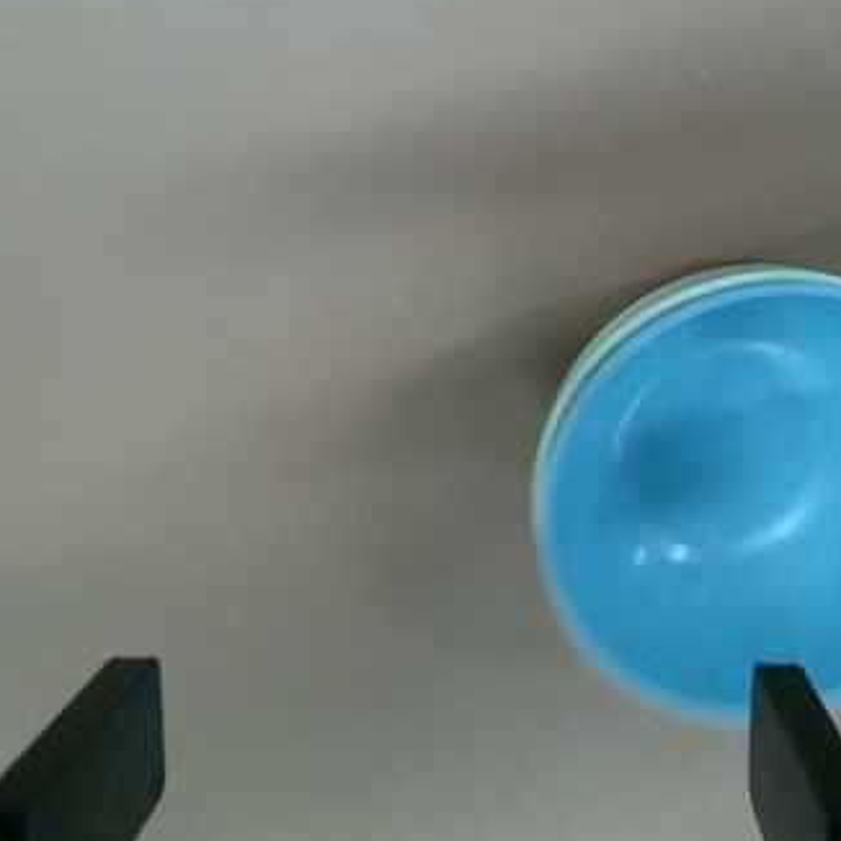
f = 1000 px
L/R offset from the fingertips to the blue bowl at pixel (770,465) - 0.09 m right.
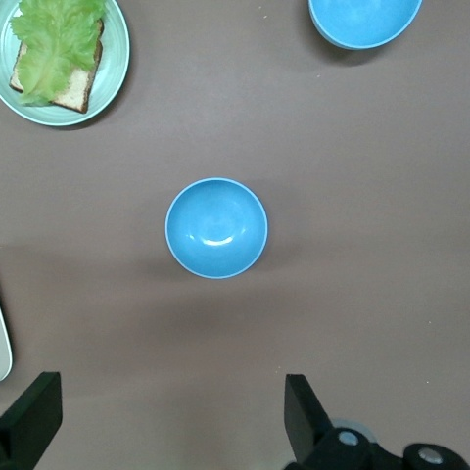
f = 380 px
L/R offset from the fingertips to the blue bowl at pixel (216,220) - 0.03 m right.
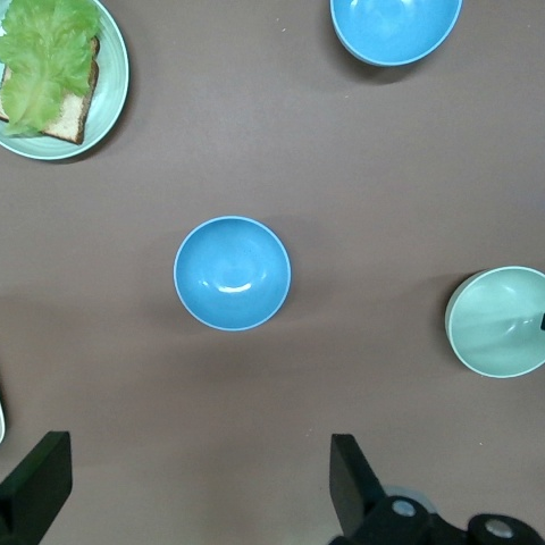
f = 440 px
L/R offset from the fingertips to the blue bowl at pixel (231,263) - 0.01 m right.
